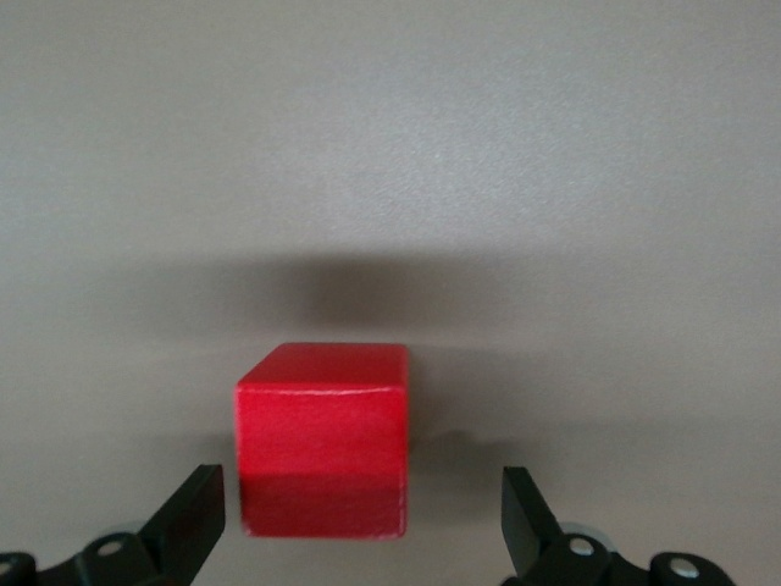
wrist camera: gripper needs up or down to point at the red block @ (x=320, y=440)? Tell me briefly.
Up, in the image.

what sideways move puts the gripper in line with the red block @ (x=320, y=440)? A rough figure will do. Tell me briefly.
Around 1 centimeter left.

